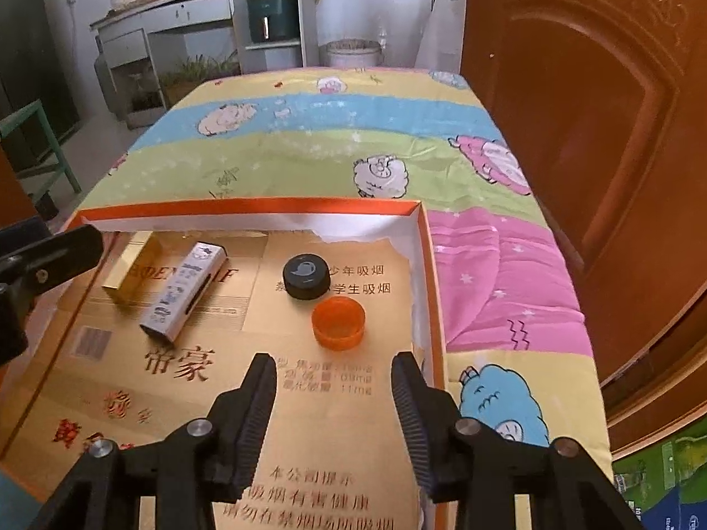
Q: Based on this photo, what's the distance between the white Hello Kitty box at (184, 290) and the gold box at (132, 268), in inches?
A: 2.1 in
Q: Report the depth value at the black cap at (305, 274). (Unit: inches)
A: 8.3 in
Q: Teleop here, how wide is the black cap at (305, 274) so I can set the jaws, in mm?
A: 30 mm
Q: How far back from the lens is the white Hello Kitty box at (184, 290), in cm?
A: 20.5 cm
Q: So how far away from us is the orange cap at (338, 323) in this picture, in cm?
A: 18.8 cm
